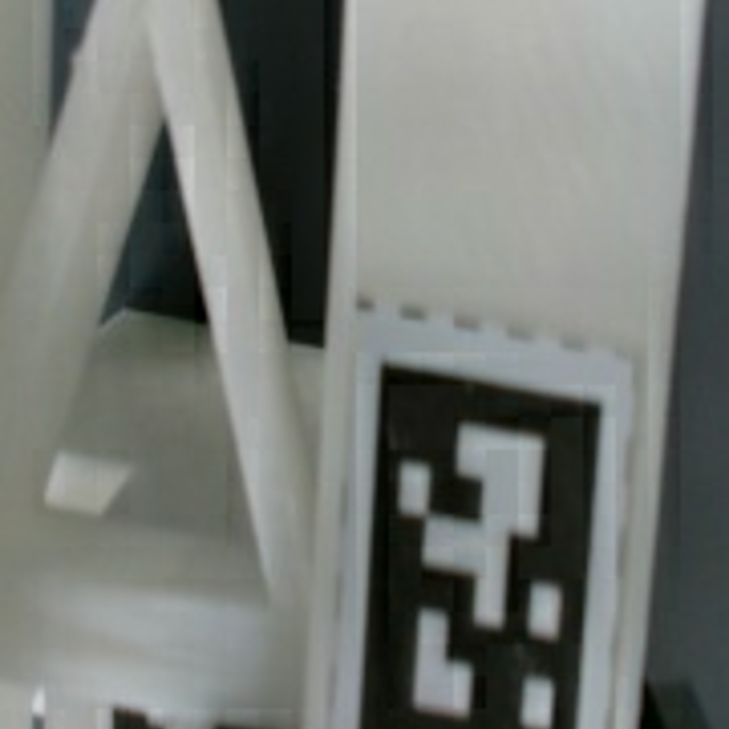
As far as I can tell, the surface at column 710, row 168 is 17.2 centimetres from the camera.
The surface at column 159, row 220 lies at roughly 18.4 centimetres from the camera.
The z-distance from the camera to the surface at column 722, row 374 is 17.9 centimetres.
The camera is separated from the surface at column 662, row 581 by 18.8 centimetres.
The depth of the surface at column 297, row 309 is 18.3 centimetres.
Measured point to point, the surface at column 297, row 309 and the surface at column 131, row 249 are 4.8 centimetres apart.
The distance from the camera to the surface at column 297, row 58 is 17.5 centimetres.
